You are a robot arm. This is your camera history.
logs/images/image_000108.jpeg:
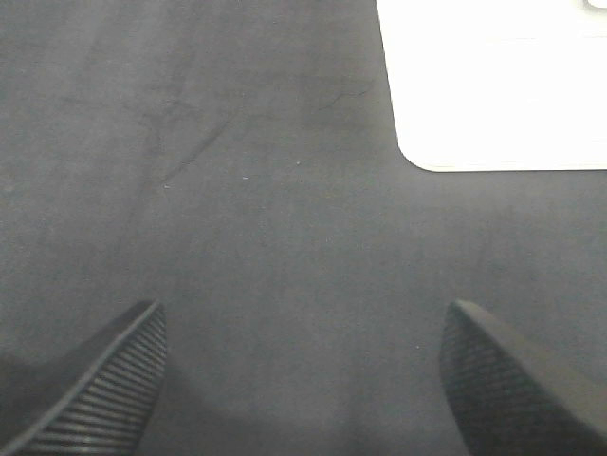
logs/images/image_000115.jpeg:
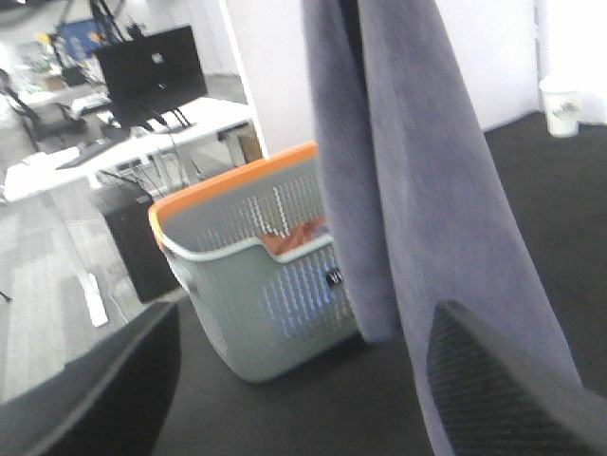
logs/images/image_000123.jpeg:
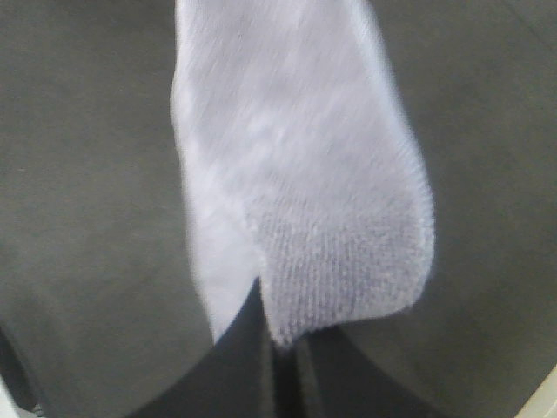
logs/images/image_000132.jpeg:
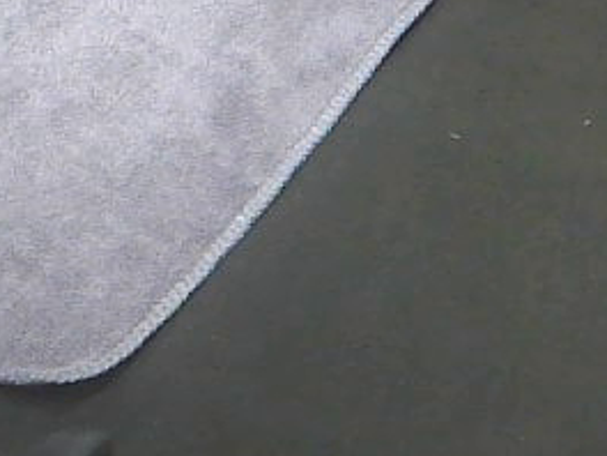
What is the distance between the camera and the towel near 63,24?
About 17.6 inches.
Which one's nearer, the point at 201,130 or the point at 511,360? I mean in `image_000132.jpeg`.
The point at 511,360.
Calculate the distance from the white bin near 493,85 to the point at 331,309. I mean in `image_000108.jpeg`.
About 11.1 inches.
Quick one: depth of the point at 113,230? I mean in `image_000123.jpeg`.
About 15.2 inches.
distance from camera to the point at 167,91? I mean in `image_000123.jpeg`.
About 16.6 inches.
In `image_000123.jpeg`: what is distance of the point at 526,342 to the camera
About 15.0 inches.
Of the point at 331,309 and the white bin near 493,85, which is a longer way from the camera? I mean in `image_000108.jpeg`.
The white bin near 493,85.
